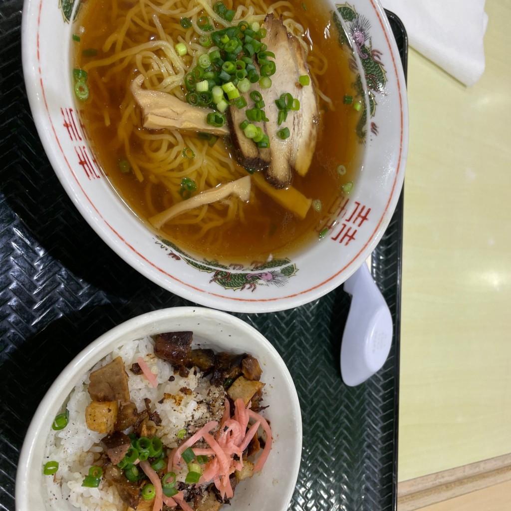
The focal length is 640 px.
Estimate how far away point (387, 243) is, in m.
0.41
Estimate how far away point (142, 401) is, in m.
0.32
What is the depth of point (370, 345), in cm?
37.1
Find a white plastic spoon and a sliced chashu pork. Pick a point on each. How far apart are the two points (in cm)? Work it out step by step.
White plastic spoon: at (364, 329), depth ~ 37.4 cm
Sliced chashu pork: at (295, 120), depth ~ 35.4 cm
Gap across the image ~ 12.5 cm
Depth gap = 37.4 - 35.4 = 2.0 cm
Distance = sqrt(gap across the image**2 + depth gap**2) = sqrt(12.5**2 + 2.0**2) = 12.7 cm
